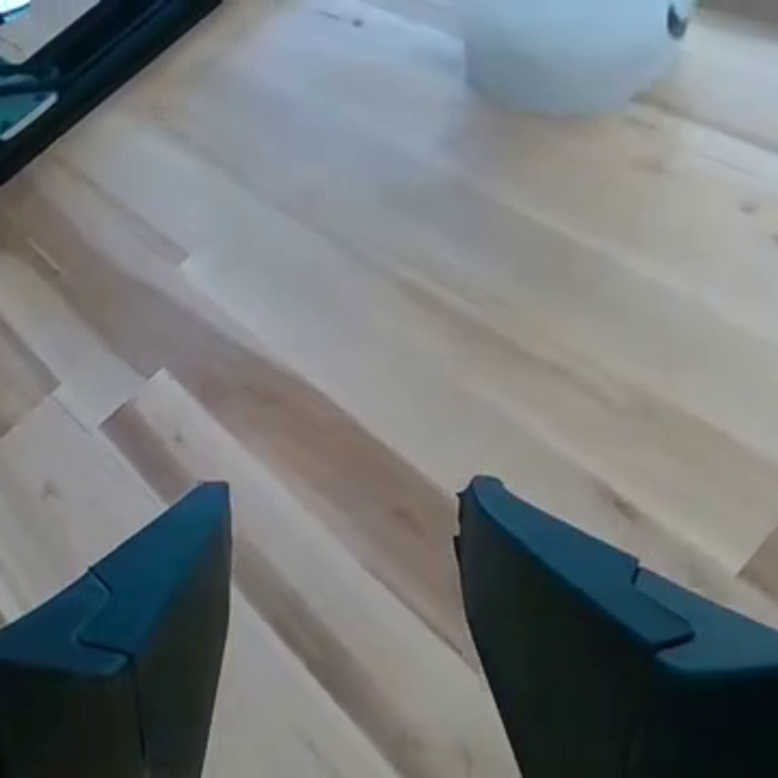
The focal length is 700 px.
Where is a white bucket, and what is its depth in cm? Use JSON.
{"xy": [562, 55], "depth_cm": 33.9}
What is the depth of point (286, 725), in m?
0.262
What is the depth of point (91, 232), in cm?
43.2
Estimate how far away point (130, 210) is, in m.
0.431
